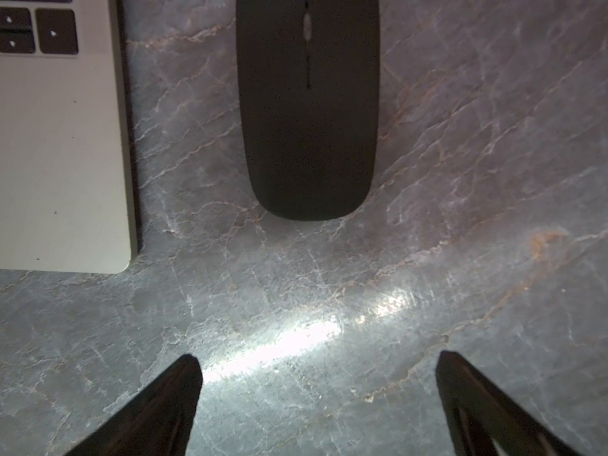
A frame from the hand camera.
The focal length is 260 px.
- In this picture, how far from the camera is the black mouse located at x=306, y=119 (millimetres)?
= 103
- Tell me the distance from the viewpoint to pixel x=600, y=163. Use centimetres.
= 11.9
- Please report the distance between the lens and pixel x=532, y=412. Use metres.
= 0.147
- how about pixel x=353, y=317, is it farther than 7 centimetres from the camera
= Yep
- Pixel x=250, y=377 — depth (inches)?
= 6.0
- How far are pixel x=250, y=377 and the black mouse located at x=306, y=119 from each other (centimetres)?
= 13.5
